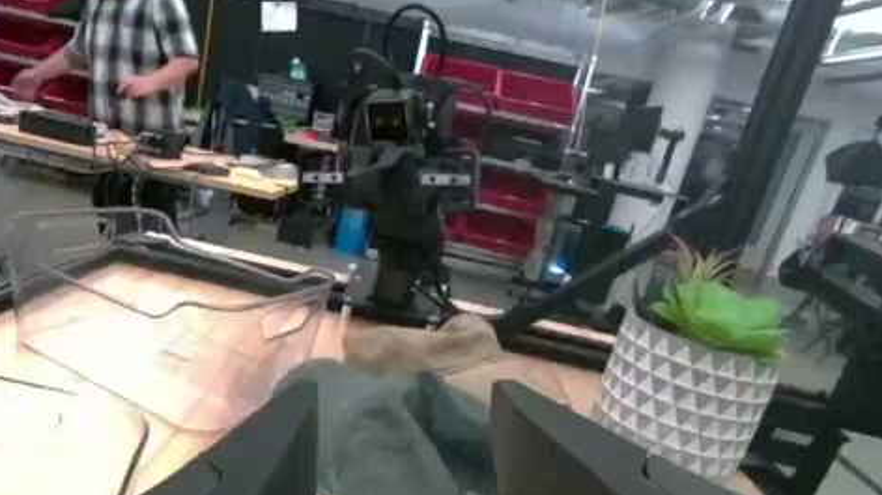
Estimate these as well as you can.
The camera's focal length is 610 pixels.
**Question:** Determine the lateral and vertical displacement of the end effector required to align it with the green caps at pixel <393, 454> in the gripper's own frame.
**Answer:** 0.015 m to the right; 0.170 m down

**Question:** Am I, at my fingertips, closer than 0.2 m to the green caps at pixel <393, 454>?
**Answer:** no

